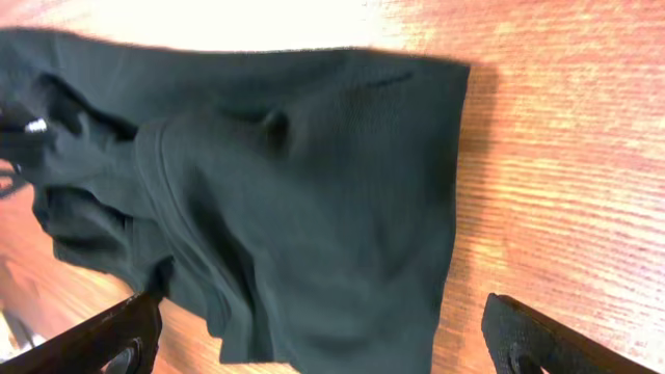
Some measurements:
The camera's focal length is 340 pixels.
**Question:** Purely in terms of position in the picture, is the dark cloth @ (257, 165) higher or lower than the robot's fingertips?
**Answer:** higher

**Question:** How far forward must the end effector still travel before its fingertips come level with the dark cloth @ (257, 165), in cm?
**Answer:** 5.9cm

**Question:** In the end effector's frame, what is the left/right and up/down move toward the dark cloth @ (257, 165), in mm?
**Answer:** left: 30mm; up: 21mm

